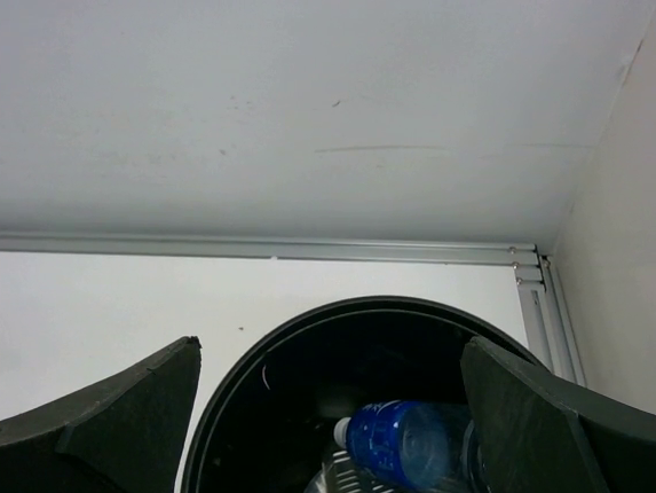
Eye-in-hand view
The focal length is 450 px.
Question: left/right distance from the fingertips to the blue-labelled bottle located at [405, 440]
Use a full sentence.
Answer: The TCP must translate sideways to align with the blue-labelled bottle located at [405, 440], by 2.1 inches right.

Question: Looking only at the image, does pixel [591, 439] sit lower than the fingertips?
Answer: Yes.

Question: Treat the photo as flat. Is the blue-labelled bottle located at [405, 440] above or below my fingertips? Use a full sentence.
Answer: The blue-labelled bottle located at [405, 440] appears below the fingertips in the photo.

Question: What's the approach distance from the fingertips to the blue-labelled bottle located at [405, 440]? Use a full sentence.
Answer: Counting only the direction the gripper points, the blue-labelled bottle located at [405, 440] is ahead of the jaw tips by 1.9 inches.

